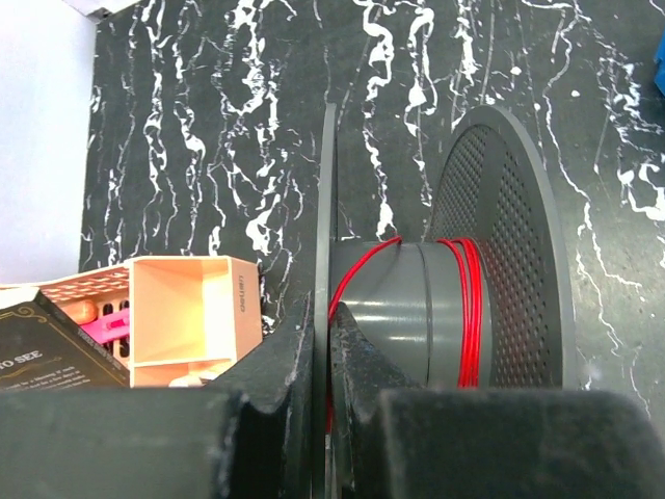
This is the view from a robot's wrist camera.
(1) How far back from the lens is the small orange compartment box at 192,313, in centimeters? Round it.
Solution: 41 cm.
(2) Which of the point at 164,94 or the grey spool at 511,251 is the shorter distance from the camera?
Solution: That would be the grey spool at 511,251.
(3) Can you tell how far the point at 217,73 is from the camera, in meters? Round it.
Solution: The point at 217,73 sits about 0.50 m away.
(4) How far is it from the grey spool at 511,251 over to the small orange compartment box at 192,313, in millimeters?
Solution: 329 mm
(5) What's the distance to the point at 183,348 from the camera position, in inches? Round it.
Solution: I'd estimate 15 in.
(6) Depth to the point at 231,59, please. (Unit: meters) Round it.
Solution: Estimated at 0.49 m.
